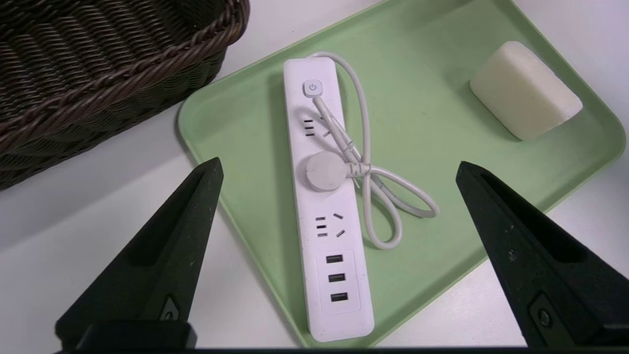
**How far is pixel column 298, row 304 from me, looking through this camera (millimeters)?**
263 millimeters.

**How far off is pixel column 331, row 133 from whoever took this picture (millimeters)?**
262 millimeters.

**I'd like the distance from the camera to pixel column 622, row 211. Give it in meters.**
0.306 meters.

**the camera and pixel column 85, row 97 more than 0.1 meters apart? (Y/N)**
Y.

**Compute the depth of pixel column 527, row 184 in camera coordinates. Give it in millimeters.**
306 millimeters.

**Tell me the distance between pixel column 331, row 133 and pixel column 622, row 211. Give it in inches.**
11.7 inches.

